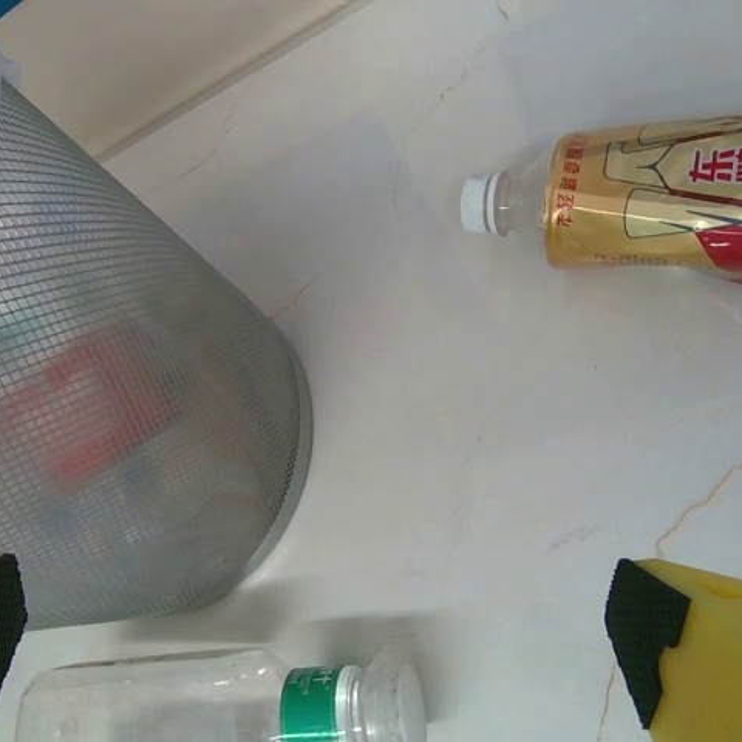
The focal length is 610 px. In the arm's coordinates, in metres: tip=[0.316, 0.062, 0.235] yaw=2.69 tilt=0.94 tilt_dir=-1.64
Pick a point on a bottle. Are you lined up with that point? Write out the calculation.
Bottle: pixel (211, 696)
Spot straight below the gripper: (537, 606)
Gap right in the picture ~ -0.147 m
Gap up in the picture ~ -0.041 m
Picture right, in the arm's axes = (cos(yaw), sin(yaw)) = (cos(2.69), sin(2.69)) = (-0.900, 0.436)
Picture up, in the arm's axes = (-sin(yaw), cos(yaw)) = (-0.436, -0.900)
Move = gap right * picture right + gap up * picture up = -0.147 * (-0.900, 0.436) + (-0.041) * (-0.436, -0.900) = (0.150, -0.027) m
Goal = tip + move = (0.316, 0.062) + (0.150, -0.027) = (0.466, 0.035) m
Distance to move = sqrt(0.150**2 + (-0.027)**2) = 0.152 m
Lined up (within 0.02 m)? 0.152 >= 0.02, so no
